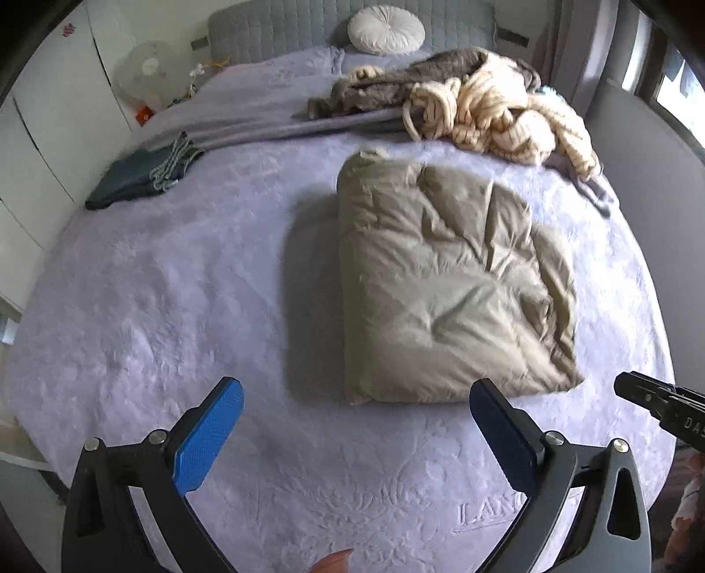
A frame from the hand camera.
(1) Find the folded beige puffer jacket. Give the pixel, then the depth in centimetres. If it isn't there, say "none".
Solution: column 445, row 287, 25 cm
(2) Is there a lilac bed cover in view?
Solution: yes
(3) How far is the surface at column 284, row 211 from me, looking through this camera? Roughly is fine.
Solution: around 45 cm
(4) need distance the surface at column 457, row 295 to the surface at column 505, row 292
Roughly is fine.
Solution: around 5 cm
(5) Does this frame include the dark folded garment?
Solution: yes
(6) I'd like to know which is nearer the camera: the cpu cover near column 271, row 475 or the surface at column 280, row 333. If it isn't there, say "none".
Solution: none
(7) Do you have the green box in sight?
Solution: no
